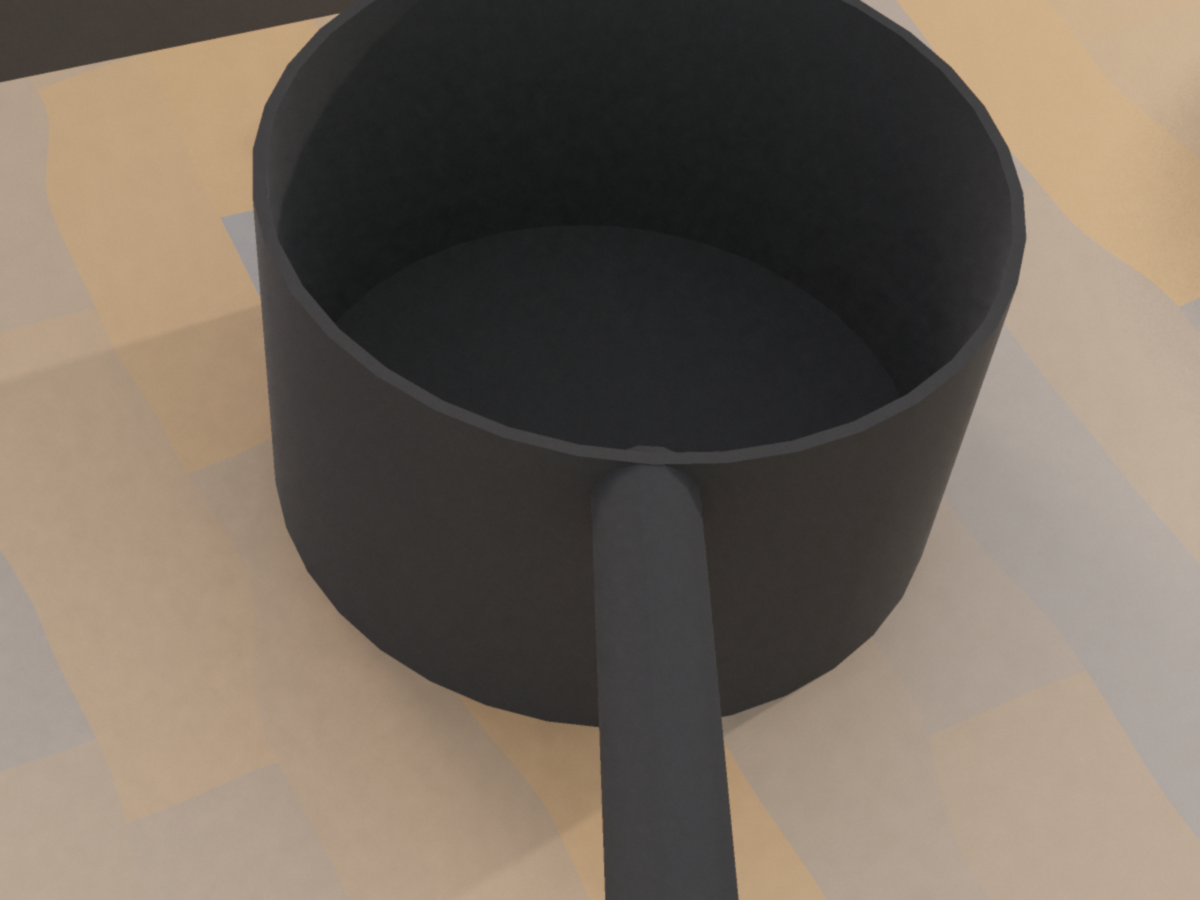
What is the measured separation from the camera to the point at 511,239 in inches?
23.99

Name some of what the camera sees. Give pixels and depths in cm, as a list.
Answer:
- pot [626,312]: 59.5 cm

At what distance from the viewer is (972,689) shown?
528 mm

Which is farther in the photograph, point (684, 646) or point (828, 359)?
point (828, 359)

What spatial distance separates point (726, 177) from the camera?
59.6cm

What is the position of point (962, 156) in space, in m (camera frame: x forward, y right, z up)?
(0.528, 0.085, 0.069)

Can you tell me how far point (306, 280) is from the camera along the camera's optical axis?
554 mm

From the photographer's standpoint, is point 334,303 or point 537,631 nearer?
point 537,631

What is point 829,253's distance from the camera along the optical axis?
23.27 inches

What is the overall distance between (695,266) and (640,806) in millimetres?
262

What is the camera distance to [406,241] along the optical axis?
1.943ft

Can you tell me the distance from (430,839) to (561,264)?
17.9 centimetres

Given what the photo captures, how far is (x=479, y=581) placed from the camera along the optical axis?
0.48 meters

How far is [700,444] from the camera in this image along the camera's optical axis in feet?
1.86

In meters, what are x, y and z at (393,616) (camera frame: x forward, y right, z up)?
(0.508, -0.046, -0.037)

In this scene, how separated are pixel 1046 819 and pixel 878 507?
0.281 feet

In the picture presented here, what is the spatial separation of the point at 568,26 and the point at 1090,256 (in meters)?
0.17

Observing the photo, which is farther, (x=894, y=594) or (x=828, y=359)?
(x=828, y=359)
